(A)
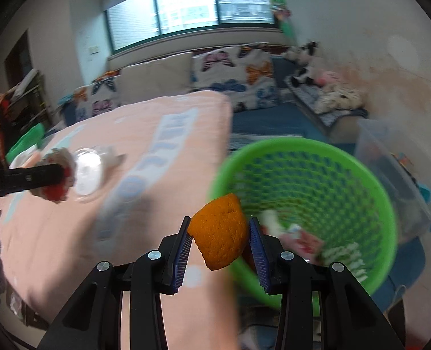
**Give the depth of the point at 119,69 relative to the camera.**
About 1317 millimeters.

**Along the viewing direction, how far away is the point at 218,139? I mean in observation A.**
About 318 millimeters.

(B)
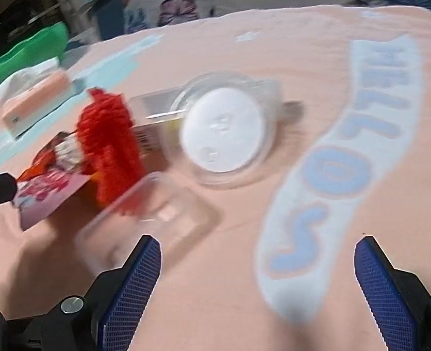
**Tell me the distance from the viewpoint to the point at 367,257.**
About 97 millimeters.

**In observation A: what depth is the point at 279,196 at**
About 352 millimeters.

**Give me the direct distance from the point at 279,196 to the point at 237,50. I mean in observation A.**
About 1073 millimeters.

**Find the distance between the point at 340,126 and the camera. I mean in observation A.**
About 680 millimeters.

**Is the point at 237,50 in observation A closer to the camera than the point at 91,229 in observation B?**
No.

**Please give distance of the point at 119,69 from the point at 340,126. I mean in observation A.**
About 1865 millimeters.

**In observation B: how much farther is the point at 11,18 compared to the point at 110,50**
About 715 millimeters.

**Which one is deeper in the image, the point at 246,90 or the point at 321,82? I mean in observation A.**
The point at 246,90.

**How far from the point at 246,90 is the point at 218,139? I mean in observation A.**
About 917 millimeters.

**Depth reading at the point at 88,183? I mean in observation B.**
About 266 millimeters.

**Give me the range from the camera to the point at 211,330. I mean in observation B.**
About 177 millimeters.

